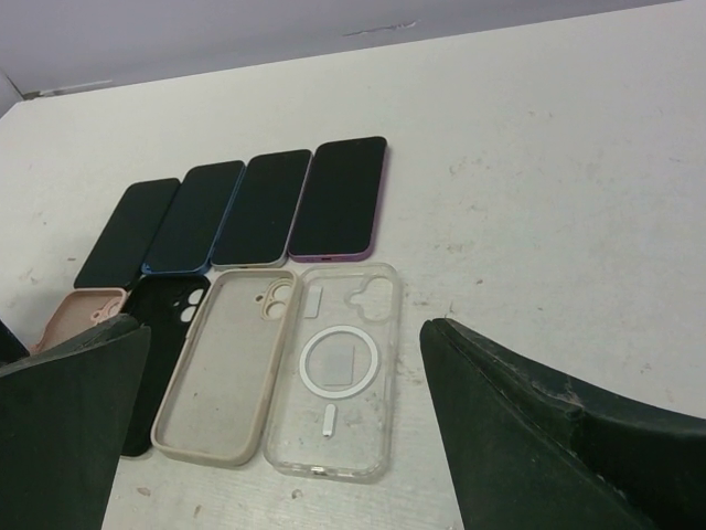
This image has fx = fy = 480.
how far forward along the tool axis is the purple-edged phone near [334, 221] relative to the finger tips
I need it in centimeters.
20.6 centimeters forward.
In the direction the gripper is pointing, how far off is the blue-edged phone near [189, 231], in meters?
About 0.234 meters.
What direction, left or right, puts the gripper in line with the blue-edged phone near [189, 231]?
Left, as far as I can tell.
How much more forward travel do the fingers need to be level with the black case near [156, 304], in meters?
0.156 meters.
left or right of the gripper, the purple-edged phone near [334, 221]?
Right, no doubt.
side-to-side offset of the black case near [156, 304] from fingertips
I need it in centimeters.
Roughly 11.2 centimeters left for the black case near [156, 304].
